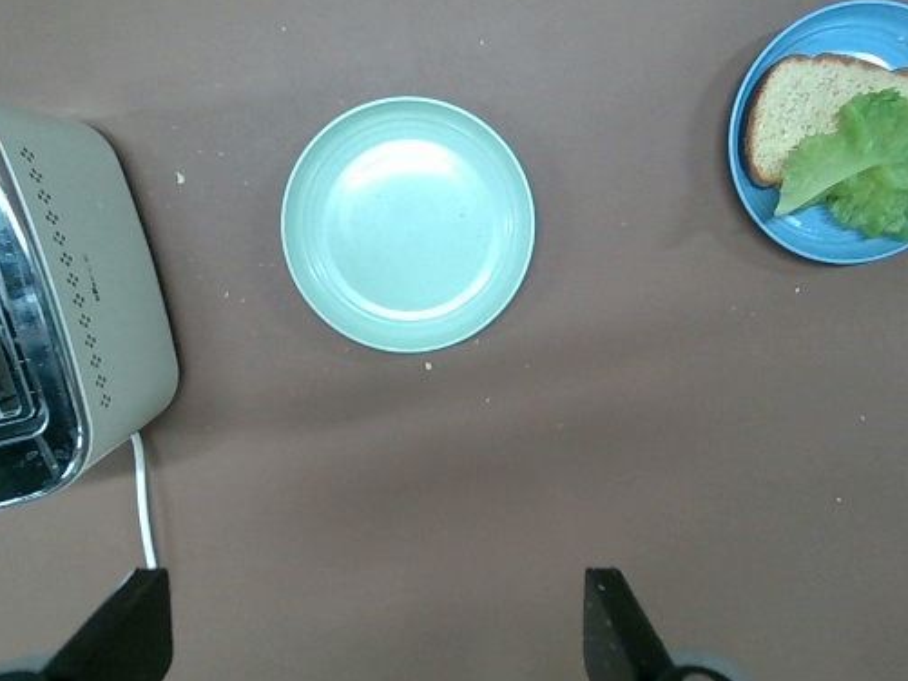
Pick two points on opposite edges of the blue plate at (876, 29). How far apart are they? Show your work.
True size ≈ 20.0 cm
Edge pixels: (858, 0), (858, 261)
Size in the image = 261 - 0 = 261 px
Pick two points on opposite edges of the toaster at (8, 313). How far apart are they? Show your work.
True size ≈ 24.2 cm
Edge pixels: (8, 107), (8, 504)
Size in the image = 504 - 107 = 397 px
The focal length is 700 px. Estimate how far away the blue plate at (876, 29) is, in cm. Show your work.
Distance = focal length * true size / size in the image = 700 * 20.0 / 261 = 53.6 cm
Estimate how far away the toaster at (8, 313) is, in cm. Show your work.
Distance = focal length * true size / size in the image = 700 * 24.2 / 397 = 42.7 cm
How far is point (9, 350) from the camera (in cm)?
40.4
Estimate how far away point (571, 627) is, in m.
0.630
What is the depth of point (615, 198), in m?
0.570
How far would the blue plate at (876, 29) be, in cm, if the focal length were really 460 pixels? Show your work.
Distance = focal length * true size / size in the image = 460 * 20.0 / 261 = 35.2 cm
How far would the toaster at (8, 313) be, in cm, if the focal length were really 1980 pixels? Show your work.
Distance = focal length * true size / size in the image = 1980 * 24.2 / 397 = 120.7 cm
